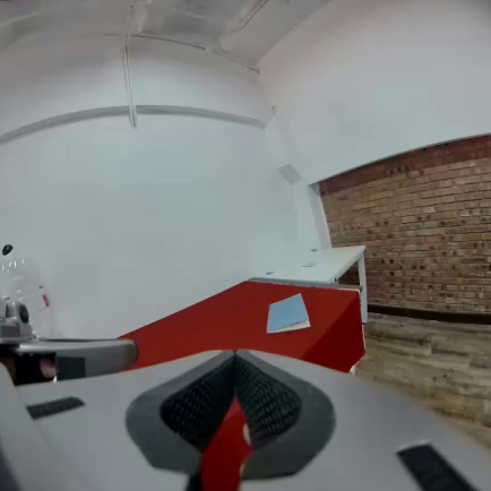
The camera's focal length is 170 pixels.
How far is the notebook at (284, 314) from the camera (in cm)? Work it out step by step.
True size ≈ 14.7 cm
Opposite edges: (268, 317), (306, 310)
Apparent size = sqrt((306 - 268)^2 + (317 - 310)^2) = 39 px
Distance = focal length * true size / apparent size = 170 * 14.7 / 39 = 64.1 cm
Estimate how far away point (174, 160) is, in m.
1.024
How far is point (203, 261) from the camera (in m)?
1.118
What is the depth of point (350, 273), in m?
1.664
